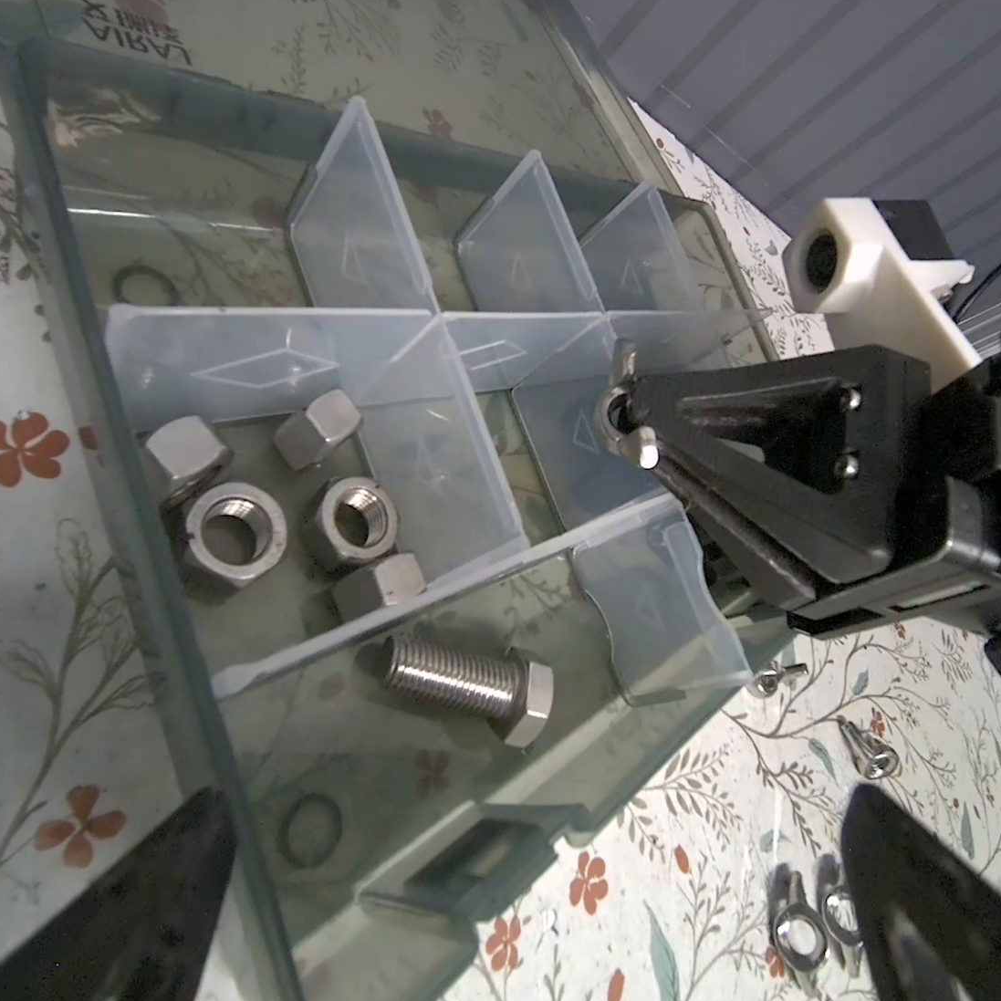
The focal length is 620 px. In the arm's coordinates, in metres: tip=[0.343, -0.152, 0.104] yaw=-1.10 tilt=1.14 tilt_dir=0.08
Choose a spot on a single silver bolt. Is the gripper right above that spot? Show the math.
Single silver bolt: at (465, 686)
Spot straight below the gripper: (318, 831)
Gap right in the picture ≈ 0.030 m
Gap up in the picture ≈ 0.034 m
Picture right, in the arm's axes = (cos(yaw), sin(yaw)) = (cos(-1.10), sin(-1.10)) = (0.454, -0.891)
Picture up, in the arm's axes = (-sin(yaw), cos(yaw)) = (0.891, 0.454)
Move = gap right · picture right + gap up · picture up = 0.030 · (0.454, -0.891) + 0.034 · (0.891, 0.454) = (0.044, -0.011) m
Goal = tip + move = (0.343, -0.152) + (0.044, -0.011) = (0.387, -0.163) m
Distance to move = √(0.044² + (-0.011)²) = 0.045 m
Lined up (within 0.02 m)? 0.045 ≥ 0.02, so no
